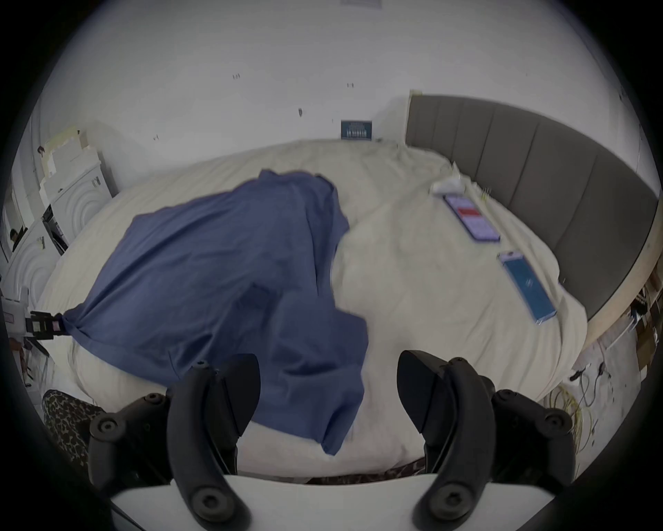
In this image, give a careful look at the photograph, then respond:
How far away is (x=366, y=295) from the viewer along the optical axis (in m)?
0.243

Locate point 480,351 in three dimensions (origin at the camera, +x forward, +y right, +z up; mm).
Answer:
(179, 181, -104)

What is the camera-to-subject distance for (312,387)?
0.169 metres

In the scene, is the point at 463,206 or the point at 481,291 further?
the point at 463,206

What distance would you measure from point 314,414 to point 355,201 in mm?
374

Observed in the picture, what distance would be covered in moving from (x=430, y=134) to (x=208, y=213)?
2.794ft

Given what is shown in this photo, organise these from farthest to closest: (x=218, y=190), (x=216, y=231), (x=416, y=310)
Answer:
(x=218, y=190) > (x=216, y=231) > (x=416, y=310)

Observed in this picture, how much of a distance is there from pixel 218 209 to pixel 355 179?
0.346 metres

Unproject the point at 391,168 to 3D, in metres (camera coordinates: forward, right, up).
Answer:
(0.540, 0.184, 0.302)

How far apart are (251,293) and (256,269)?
0.141ft

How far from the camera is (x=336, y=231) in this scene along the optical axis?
32.3 centimetres

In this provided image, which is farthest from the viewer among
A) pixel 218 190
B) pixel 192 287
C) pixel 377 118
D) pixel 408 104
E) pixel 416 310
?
pixel 377 118

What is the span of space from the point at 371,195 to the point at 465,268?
0.826 feet

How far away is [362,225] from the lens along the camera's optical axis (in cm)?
33.7

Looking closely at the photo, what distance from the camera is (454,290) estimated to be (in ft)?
0.793

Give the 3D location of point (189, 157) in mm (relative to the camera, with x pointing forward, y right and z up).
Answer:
(902, -902, 690)

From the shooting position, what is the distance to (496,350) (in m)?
0.175

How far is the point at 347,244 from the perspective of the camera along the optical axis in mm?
306

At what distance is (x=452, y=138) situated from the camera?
19.74 inches

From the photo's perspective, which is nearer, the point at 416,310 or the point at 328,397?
the point at 328,397

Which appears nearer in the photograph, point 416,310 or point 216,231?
point 416,310

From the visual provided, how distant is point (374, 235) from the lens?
0.319 metres

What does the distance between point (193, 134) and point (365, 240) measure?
4.170 ft
